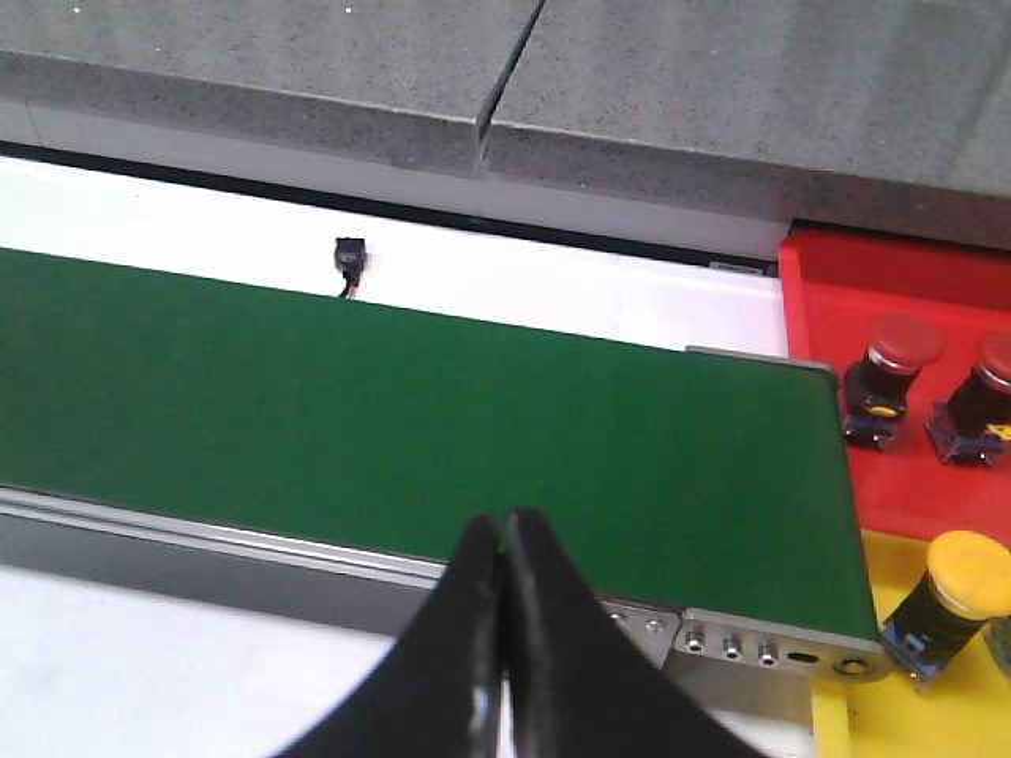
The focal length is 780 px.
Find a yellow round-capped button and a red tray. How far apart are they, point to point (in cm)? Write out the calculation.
Yellow round-capped button: at (967, 561), depth ~ 32.1 cm
Red tray: at (844, 280), depth ~ 56.0 cm
Difference in the image plane ~ 15.0 cm
Depth difference = 56.0 - 32.1 = 23.9 cm
Distance = sqrt(difference in the image plane**2 + depth difference**2) = sqrt(15.0**2 + 23.9**2) = 28.2 cm
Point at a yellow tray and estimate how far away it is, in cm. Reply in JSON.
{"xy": [882, 719], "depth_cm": 35.0}
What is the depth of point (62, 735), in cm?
32.9
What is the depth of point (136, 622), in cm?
36.6
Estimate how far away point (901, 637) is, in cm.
35.0
